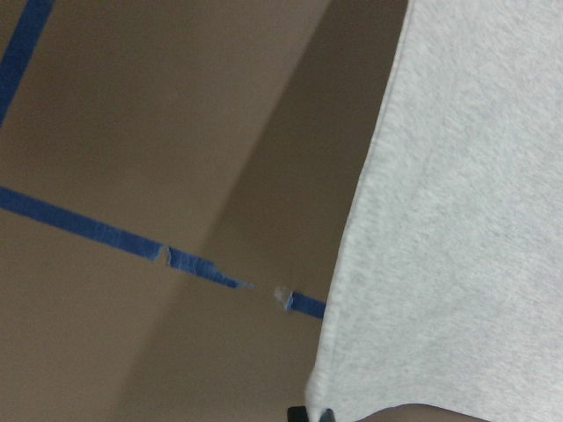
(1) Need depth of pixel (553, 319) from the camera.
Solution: About 260 millimeters from the camera.
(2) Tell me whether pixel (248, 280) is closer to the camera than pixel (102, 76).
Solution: No.
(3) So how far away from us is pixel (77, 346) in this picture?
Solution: About 207 millimeters.
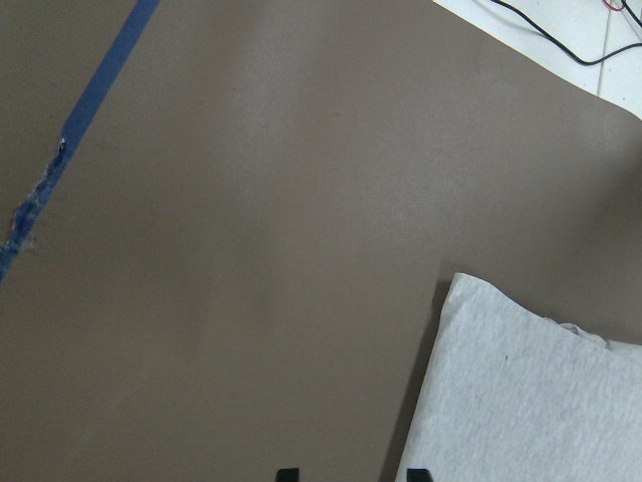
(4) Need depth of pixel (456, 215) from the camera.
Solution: About 293 millimeters from the camera.
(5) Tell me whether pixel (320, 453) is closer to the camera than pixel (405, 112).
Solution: Yes.
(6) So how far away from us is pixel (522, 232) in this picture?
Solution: About 306 millimeters.
